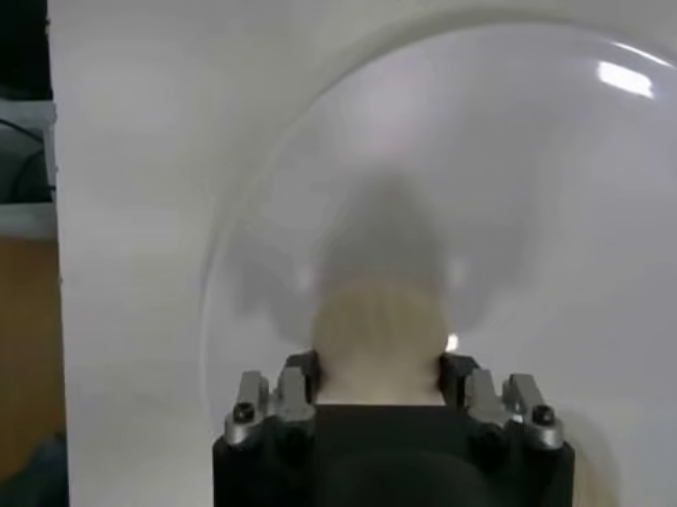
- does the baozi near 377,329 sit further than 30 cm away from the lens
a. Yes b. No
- b
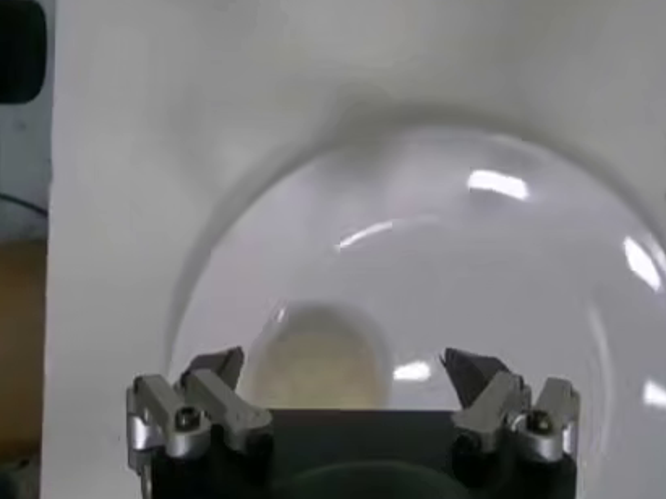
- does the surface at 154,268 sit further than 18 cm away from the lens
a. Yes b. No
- a
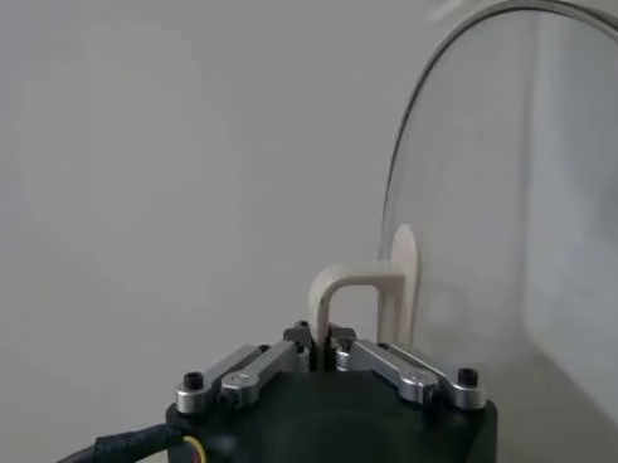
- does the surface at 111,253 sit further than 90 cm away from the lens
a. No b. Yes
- a
